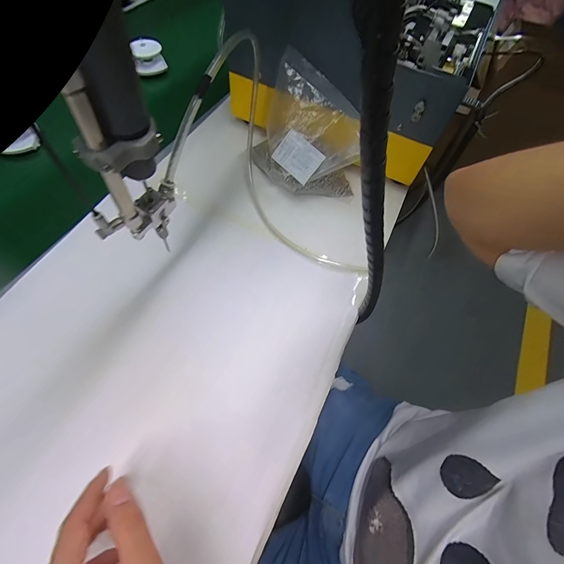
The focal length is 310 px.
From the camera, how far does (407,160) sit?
45.3 centimetres

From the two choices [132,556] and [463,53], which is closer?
[132,556]

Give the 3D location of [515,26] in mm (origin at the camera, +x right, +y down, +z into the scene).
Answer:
(914, -1001, 1203)

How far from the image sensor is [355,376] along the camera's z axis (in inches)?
20.57

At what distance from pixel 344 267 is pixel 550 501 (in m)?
0.293

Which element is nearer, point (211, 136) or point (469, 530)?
point (469, 530)

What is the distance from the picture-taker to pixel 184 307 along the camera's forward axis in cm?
45.4

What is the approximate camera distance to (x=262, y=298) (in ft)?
1.492

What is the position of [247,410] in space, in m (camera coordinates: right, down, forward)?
(-0.049, 0.179, 0.428)

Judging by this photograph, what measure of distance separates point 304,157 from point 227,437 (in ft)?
1.343

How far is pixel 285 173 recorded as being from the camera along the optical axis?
46.8 cm

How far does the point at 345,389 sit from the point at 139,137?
436 millimetres

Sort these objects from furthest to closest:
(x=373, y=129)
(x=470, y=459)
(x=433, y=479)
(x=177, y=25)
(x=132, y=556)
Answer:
1. (x=177, y=25)
2. (x=433, y=479)
3. (x=470, y=459)
4. (x=132, y=556)
5. (x=373, y=129)

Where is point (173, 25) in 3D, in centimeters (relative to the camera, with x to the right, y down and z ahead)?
(-22.8, -54.1, 64.8)

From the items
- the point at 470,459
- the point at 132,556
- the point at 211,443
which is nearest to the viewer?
the point at 132,556

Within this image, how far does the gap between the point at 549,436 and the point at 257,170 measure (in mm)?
477

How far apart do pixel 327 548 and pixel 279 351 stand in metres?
0.243

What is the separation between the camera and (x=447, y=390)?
2.085 ft

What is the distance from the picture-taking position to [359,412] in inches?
18.14

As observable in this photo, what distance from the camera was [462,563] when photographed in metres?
0.254

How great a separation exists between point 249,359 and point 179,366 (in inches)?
3.90

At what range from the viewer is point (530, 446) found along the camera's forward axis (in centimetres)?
23.2

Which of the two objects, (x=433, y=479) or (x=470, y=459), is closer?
(x=470, y=459)
